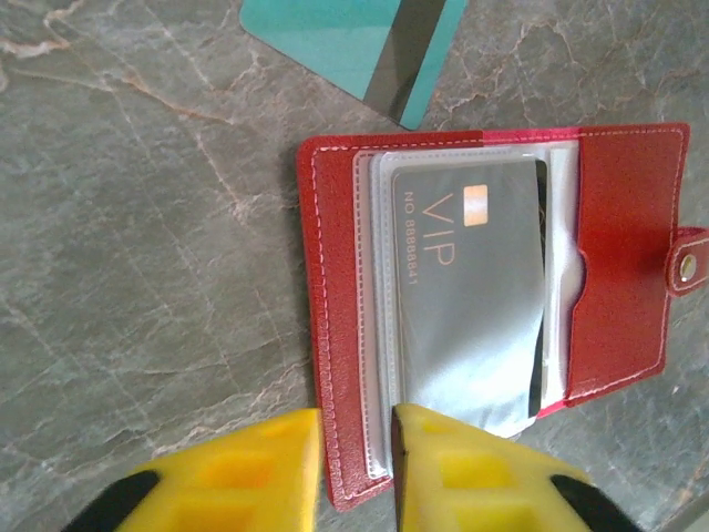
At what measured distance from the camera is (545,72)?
0.141 m

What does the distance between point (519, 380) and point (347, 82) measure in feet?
0.345

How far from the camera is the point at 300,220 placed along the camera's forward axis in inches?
4.39

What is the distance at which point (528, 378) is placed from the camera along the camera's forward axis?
0.472 ft

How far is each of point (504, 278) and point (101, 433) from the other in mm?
113

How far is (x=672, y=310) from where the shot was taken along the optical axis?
0.198 metres

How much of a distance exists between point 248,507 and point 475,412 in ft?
0.310

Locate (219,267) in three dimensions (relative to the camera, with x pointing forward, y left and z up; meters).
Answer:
(0.105, 0.031, 0.000)

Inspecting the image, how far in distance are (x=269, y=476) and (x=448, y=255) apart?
0.074 metres

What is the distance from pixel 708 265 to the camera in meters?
0.165

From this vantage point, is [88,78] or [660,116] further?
[660,116]

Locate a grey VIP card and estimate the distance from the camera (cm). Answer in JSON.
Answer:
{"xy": [471, 300], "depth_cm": 12.5}

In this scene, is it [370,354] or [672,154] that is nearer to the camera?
[370,354]

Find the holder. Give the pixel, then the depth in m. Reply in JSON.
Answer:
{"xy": [626, 255], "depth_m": 0.164}

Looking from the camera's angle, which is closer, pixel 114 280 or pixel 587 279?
pixel 114 280

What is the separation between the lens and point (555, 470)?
0.063 metres

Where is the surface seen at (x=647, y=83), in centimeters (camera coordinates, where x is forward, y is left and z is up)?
(16.4, -11.4, 7.0)

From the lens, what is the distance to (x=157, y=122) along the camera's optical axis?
94 millimetres

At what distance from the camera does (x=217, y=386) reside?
10.9 centimetres
